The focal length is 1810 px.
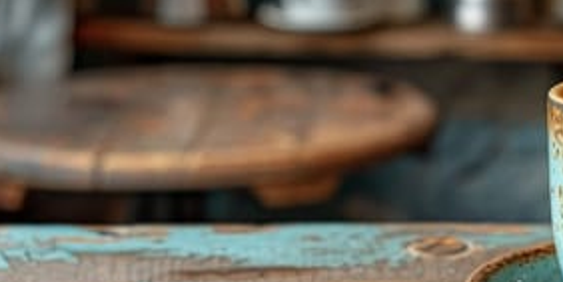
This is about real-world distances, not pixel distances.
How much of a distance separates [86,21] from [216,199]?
1.51 ft

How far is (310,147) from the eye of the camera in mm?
2337

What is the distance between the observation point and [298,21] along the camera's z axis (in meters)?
3.39

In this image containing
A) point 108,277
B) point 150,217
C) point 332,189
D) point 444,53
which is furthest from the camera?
point 444,53

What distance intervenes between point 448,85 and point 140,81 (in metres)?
1.12

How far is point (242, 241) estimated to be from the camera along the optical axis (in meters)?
1.03

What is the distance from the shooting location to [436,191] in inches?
154

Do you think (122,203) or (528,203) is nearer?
(122,203)

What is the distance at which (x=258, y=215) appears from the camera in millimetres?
3774

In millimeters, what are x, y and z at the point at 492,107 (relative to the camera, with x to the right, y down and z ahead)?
(453, -73, 3882)

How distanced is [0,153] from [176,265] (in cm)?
140

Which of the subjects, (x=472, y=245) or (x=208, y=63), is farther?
(x=208, y=63)

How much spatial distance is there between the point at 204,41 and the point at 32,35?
612 mm

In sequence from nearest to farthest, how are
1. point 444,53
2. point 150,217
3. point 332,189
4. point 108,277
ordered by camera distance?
point 108,277
point 332,189
point 150,217
point 444,53

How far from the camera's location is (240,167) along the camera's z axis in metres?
2.26

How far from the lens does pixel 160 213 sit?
271cm

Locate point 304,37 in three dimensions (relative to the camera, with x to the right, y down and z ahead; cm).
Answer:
(4, -20, 341)

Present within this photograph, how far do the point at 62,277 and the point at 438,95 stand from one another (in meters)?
2.98

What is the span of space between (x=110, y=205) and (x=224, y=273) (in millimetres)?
2331

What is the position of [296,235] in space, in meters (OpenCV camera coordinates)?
(0.01, 0.05, 1.04)

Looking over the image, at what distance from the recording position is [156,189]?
227cm

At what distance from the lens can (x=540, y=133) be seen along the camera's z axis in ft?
12.8

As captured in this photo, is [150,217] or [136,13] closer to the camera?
[150,217]
